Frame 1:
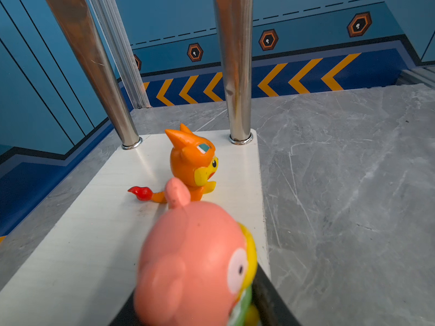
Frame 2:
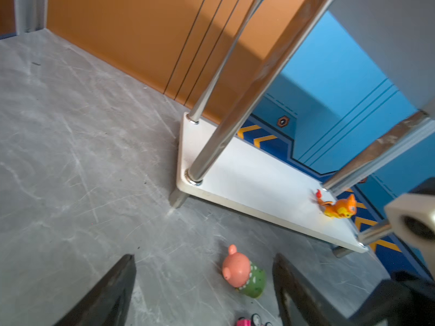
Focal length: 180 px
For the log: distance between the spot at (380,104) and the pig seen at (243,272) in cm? 76.1 centimetres
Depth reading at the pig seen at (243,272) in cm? 25.2 centimetres
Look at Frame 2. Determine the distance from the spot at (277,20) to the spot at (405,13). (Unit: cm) 34.2 centimetres
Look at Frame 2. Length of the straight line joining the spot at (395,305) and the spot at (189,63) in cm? 57.3 centimetres
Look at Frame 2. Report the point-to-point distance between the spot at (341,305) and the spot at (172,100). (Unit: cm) 60.1 centimetres
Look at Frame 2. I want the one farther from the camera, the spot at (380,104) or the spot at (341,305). the spot at (380,104)
